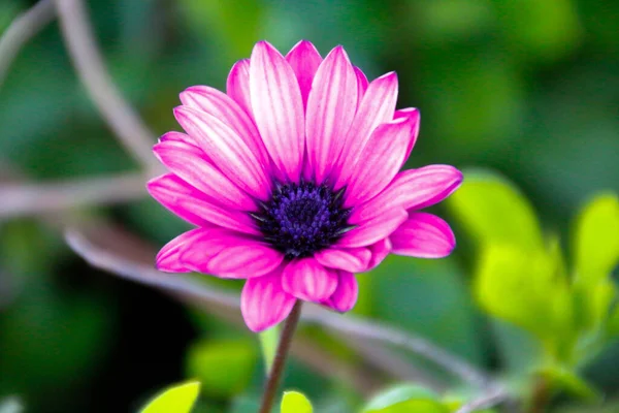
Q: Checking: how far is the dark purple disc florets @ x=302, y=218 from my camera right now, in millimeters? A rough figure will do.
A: Approx. 226 millimetres.
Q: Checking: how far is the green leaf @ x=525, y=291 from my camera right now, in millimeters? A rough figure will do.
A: Approx. 255 millimetres.
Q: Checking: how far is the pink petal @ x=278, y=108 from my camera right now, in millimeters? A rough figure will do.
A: Approx. 213 millimetres.
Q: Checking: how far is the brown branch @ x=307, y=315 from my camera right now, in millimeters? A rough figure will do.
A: Approx. 273 millimetres.
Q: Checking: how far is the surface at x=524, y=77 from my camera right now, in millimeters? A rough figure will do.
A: Approx. 369 millimetres.
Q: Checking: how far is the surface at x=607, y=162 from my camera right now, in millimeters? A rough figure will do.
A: Approx. 366 millimetres.
